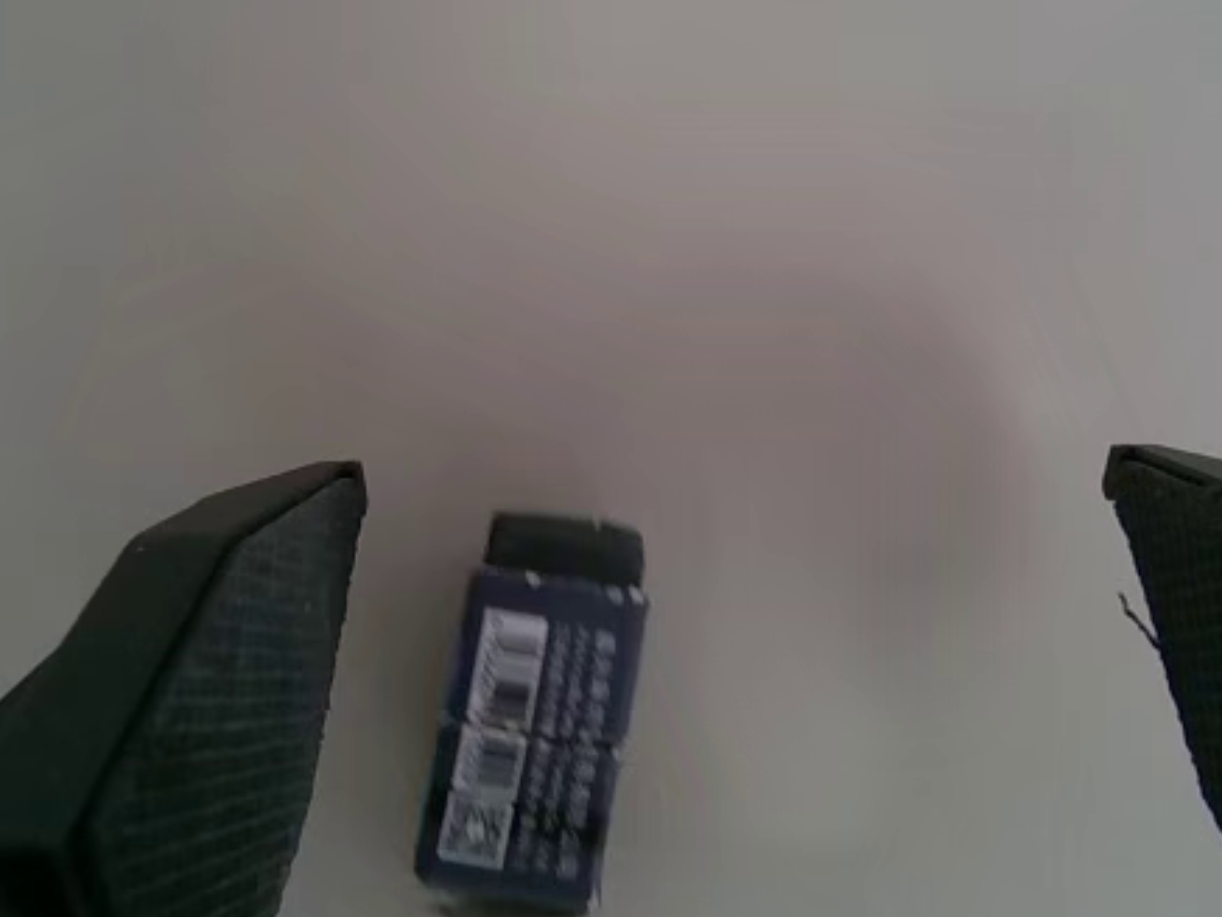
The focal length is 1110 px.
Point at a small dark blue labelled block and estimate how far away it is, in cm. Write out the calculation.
Location: (535, 722)
Edge pixels: (502, 903), (569, 517)
Span in the image = √((569 − 502)² + (903 − 517)²) = 392 px
Physical span ≈ 3.3 cm
Distance = focal length × physical span / span in the image = 1110 × 3.3 / 392 = 9.3 cm
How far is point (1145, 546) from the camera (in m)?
0.097
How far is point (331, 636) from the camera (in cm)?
9.2
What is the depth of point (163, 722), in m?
0.062
